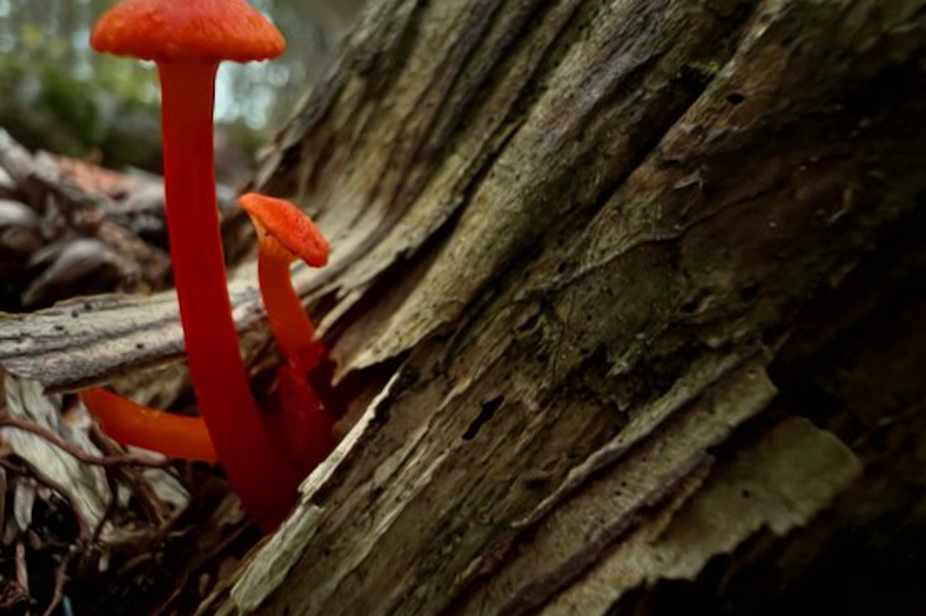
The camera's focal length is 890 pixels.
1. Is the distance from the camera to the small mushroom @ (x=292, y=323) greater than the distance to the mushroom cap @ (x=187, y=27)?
yes
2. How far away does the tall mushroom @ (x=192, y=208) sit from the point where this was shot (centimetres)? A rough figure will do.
9 centimetres
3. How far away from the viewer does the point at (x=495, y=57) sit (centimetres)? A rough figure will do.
11 centimetres
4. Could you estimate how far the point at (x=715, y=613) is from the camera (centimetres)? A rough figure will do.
7 centimetres
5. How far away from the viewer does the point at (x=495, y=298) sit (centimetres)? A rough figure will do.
9 centimetres
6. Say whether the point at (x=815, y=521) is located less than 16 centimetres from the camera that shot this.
yes
